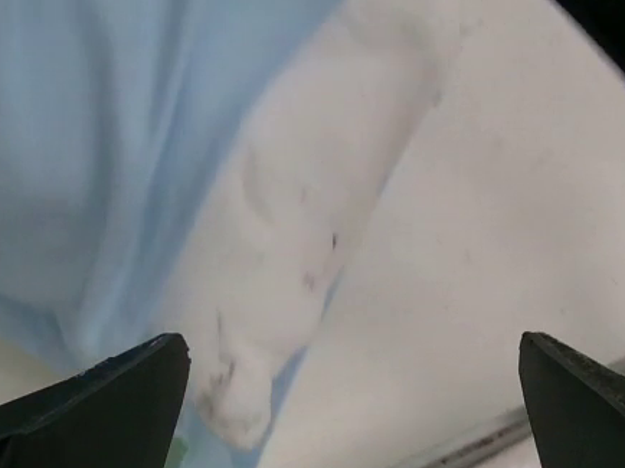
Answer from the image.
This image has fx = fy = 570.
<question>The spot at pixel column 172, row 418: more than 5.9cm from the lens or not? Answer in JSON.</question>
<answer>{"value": true}</answer>
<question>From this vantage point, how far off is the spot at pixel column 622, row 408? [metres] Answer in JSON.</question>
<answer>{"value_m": 0.084}</answer>
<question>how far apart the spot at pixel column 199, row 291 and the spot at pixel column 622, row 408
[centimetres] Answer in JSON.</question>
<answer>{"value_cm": 20.6}</answer>
